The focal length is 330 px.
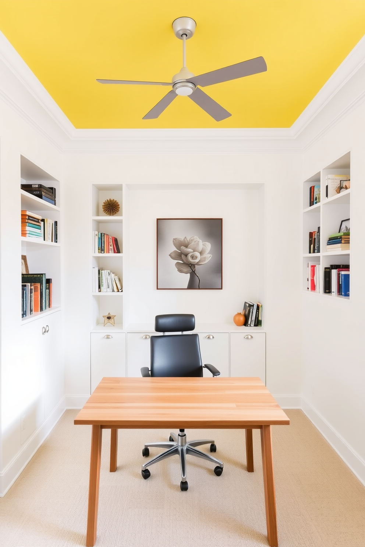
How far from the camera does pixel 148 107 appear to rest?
9.33ft

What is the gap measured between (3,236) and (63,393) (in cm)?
198

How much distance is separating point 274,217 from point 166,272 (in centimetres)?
135

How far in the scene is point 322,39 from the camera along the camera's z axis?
202cm

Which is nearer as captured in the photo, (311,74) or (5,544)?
(5,544)

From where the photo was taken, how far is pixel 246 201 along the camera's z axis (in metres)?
3.87

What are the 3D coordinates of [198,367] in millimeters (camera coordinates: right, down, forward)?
(133, 794, 2811)

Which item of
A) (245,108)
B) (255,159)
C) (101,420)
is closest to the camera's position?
(101,420)

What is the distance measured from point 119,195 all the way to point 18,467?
2768 millimetres

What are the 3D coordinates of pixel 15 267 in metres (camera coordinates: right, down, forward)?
(-1.23, -0.04, 2.44)

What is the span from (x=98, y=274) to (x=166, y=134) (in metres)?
1.63

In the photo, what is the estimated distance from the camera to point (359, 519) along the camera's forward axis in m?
2.01

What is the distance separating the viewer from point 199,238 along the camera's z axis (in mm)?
3855

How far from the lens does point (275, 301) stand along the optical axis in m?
3.54

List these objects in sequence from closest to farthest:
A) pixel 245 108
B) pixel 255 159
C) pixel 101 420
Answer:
pixel 101 420 < pixel 245 108 < pixel 255 159

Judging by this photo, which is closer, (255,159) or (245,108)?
(245,108)

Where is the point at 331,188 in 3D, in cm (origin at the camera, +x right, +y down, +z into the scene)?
(131, -75, 291)

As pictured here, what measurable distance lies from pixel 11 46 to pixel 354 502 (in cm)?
359

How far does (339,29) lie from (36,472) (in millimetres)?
3579

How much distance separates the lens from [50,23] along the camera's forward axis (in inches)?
74.0

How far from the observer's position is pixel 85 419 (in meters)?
1.74

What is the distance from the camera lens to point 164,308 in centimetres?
391
